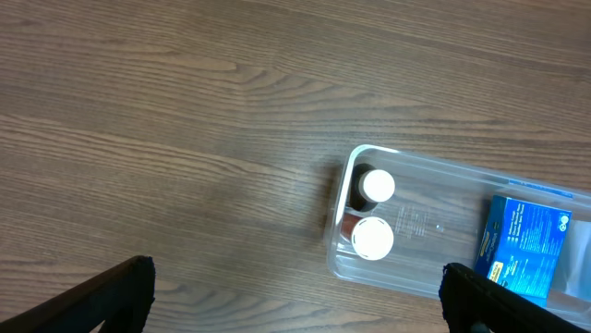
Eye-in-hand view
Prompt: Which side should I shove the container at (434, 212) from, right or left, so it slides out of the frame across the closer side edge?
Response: left

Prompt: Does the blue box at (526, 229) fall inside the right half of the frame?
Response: yes

